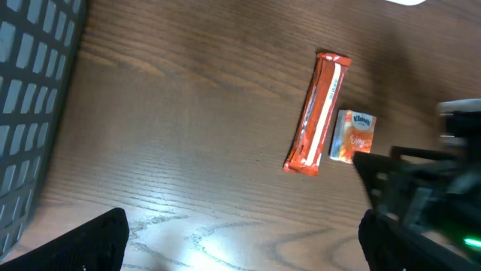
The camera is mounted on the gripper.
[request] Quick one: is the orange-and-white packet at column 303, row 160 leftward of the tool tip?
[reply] No
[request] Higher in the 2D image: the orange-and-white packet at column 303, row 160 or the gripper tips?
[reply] In the 2D image, the orange-and-white packet at column 303, row 160 appears higher than the gripper tips.
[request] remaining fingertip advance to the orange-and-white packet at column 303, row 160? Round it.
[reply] 23 centimetres from the fingertips.
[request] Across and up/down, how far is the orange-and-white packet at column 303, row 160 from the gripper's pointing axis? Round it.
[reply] It's 9 centimetres right and 11 centimetres down.
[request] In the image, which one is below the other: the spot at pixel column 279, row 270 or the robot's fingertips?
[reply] In the image, the spot at pixel column 279, row 270 is below the robot's fingertips.
